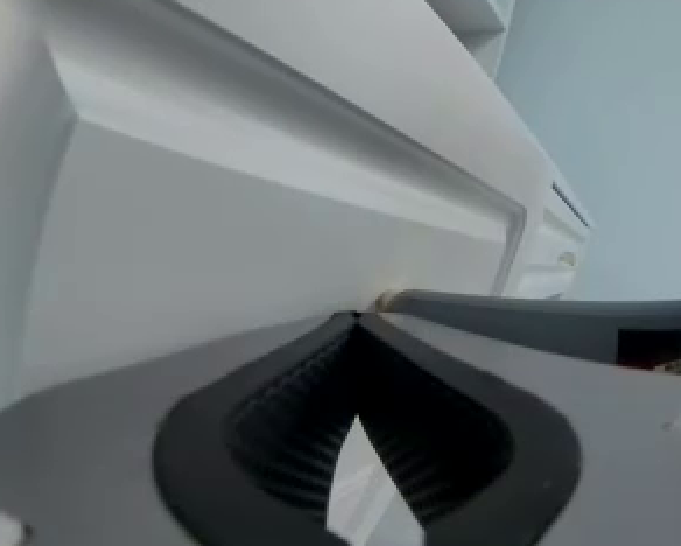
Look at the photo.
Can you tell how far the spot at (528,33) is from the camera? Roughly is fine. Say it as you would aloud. one hundred three centimetres
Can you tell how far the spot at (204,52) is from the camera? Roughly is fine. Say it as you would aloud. nine centimetres
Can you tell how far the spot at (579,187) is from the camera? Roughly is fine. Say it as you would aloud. ninety-eight centimetres
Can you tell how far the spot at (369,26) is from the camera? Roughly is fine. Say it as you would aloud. ten centimetres
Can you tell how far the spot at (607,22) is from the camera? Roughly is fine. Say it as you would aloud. eighty-four centimetres
